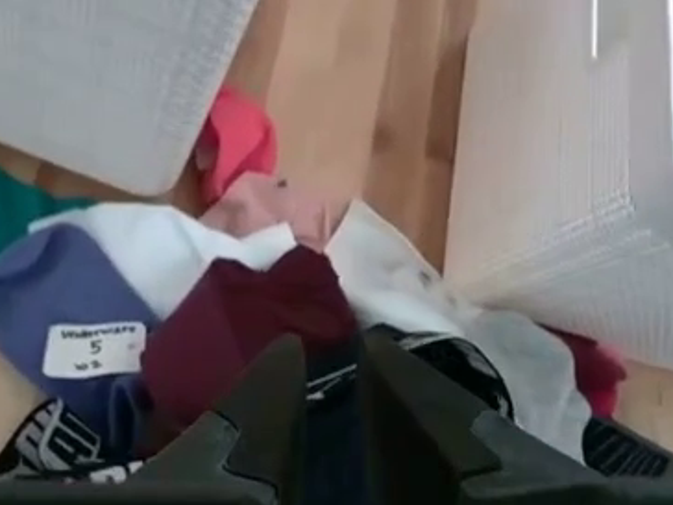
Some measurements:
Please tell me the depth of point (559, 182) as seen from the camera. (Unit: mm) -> 326 mm
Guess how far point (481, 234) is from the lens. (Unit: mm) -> 402 mm
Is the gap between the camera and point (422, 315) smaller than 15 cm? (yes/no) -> no
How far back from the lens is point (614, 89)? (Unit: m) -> 0.299 m
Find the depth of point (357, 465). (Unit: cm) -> 25.5 cm
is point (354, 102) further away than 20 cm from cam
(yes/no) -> yes
